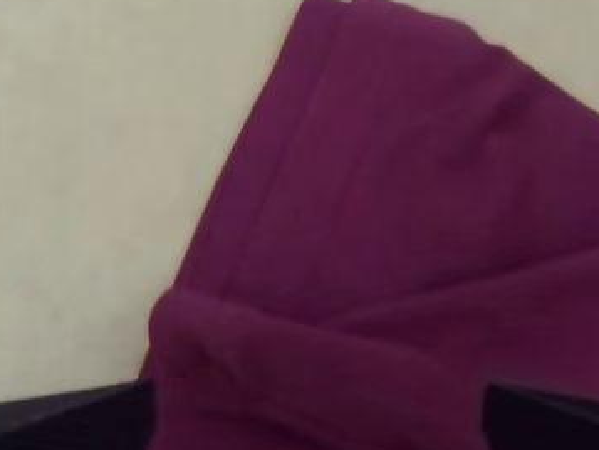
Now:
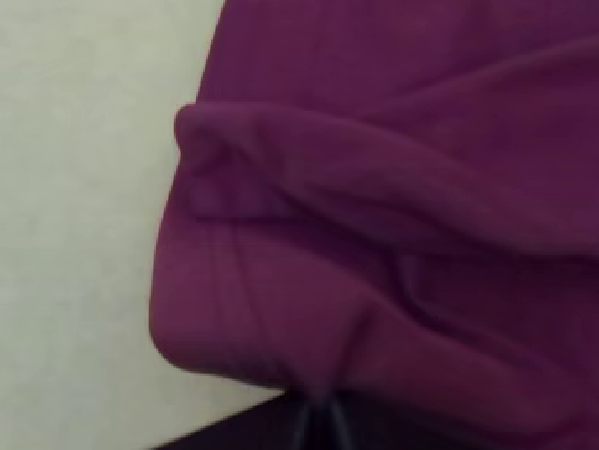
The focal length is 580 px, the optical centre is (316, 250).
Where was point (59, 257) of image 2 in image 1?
[7, 390]
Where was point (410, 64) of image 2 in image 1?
[434, 244]
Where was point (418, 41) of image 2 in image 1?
[448, 217]
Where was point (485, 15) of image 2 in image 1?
[524, 196]
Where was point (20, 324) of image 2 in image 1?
out of view
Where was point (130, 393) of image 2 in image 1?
out of view
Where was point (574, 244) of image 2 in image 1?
out of view
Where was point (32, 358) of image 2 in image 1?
out of view
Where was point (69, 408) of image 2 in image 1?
out of view
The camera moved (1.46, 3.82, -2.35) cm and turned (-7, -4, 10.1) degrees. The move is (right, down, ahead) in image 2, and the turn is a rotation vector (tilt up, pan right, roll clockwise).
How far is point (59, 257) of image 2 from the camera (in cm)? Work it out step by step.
In image 1: (7, 390)
Lens distortion: too large to triangulate
Estimated depth ≈ 20.2 cm
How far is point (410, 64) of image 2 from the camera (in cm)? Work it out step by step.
In image 1: (434, 244)
Lens distortion: too large to triangulate
Estimated depth ≈ 21.5 cm
